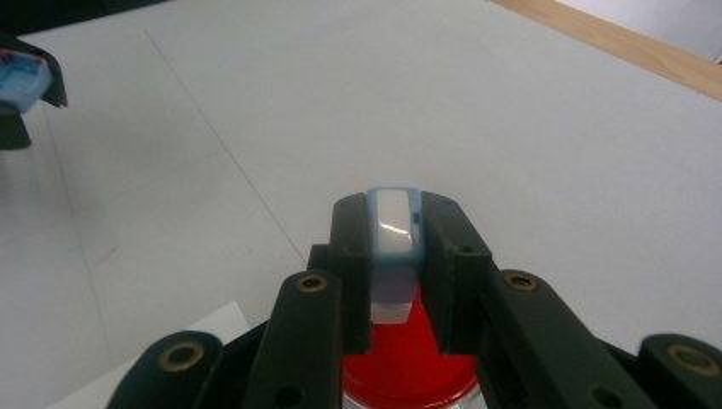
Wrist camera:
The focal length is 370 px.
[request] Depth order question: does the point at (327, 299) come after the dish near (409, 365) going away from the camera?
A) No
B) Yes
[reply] A
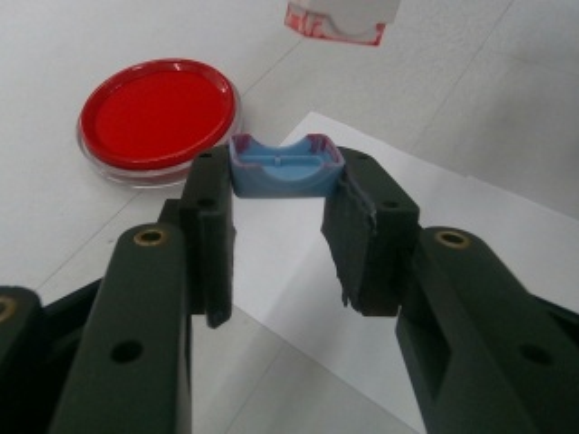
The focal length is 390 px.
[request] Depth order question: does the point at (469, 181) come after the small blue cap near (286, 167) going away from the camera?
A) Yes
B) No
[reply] A
